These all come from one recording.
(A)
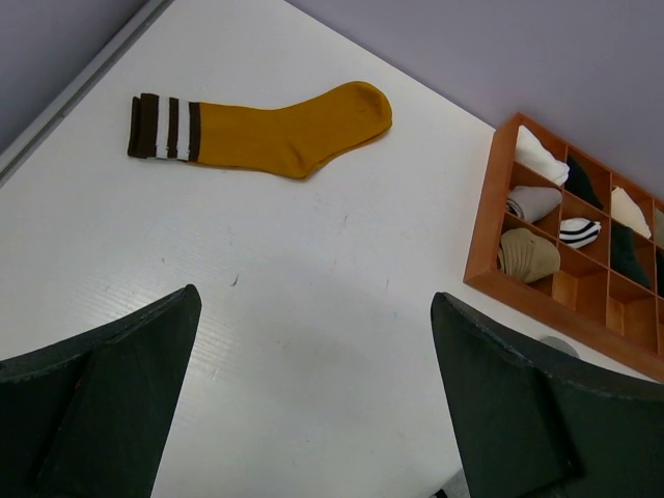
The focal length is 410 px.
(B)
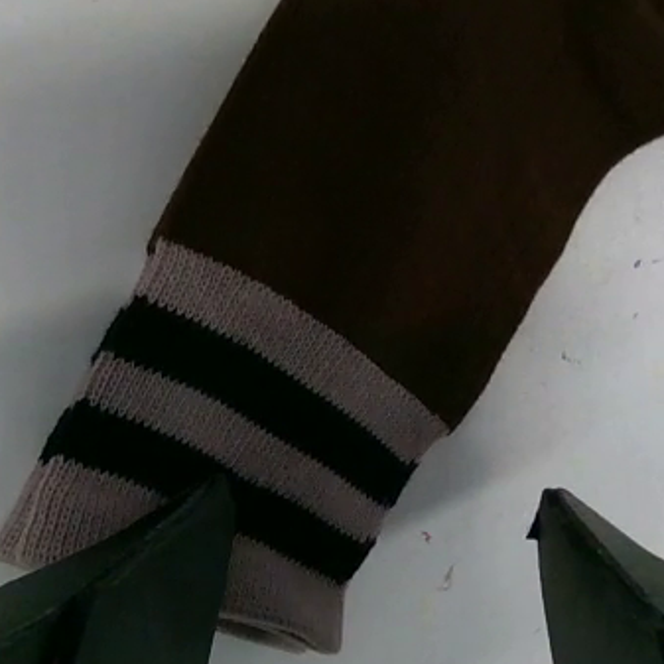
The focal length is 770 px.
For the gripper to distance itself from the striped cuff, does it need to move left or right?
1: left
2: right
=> 2
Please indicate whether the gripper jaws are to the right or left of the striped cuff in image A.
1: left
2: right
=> 2
